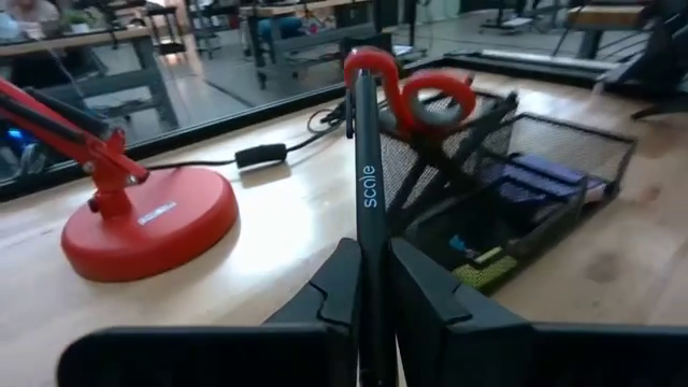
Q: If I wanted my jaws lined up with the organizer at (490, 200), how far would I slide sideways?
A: right: 10.6 centimeters
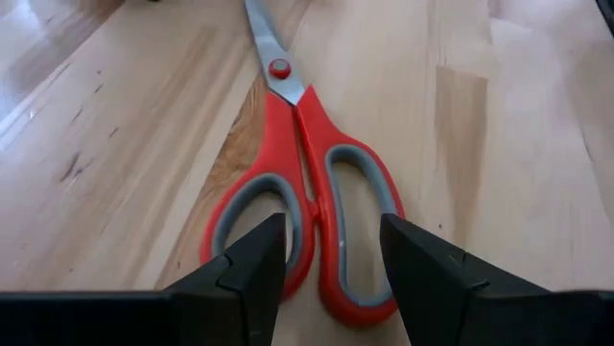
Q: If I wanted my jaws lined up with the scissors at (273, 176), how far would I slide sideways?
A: left: 2.4 centimeters
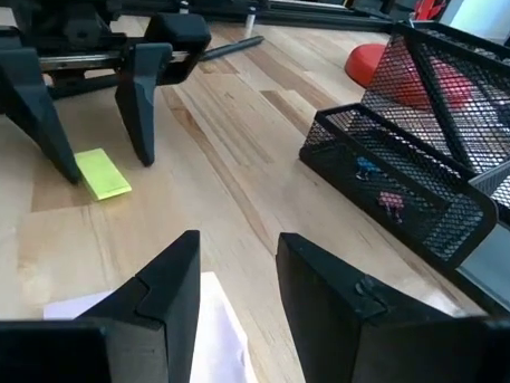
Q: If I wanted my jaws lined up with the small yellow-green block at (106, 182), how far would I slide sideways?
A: left: 7.1 centimeters
